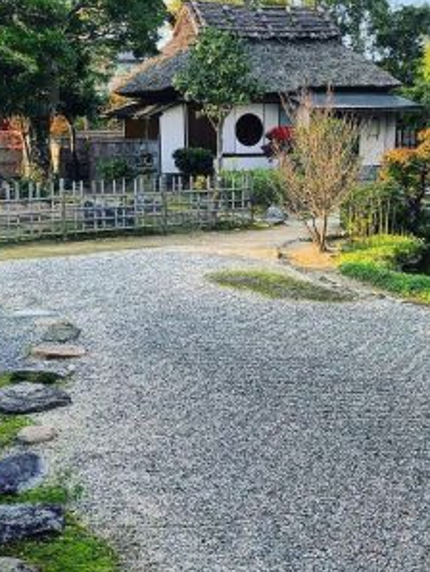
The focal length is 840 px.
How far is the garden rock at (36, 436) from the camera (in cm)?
573.8
